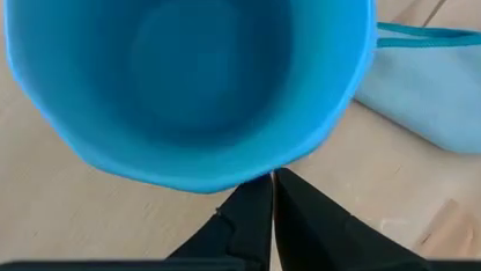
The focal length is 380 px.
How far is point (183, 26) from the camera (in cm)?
15.9
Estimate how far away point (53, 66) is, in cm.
9.7
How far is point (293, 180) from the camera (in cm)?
9.5
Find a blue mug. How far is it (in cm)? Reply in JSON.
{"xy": [192, 13], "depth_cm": 15.9}
